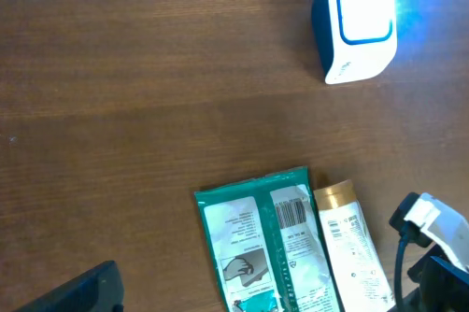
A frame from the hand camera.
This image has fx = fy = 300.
Question: Is the straight-line separation between the pale green packet and the gripper's fingertips at most 20 centimetres?
Answer: no

Question: How should the gripper move laterally to back off from the barcode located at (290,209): to the right or to the left?
Answer: left

Question: Picture-wise, does getting the barcode to the pale green packet require moving it down or up?
Answer: down

Question: Would moving the gripper ahead by 40 centimetres carry its fingertips past the barcode?
Answer: yes

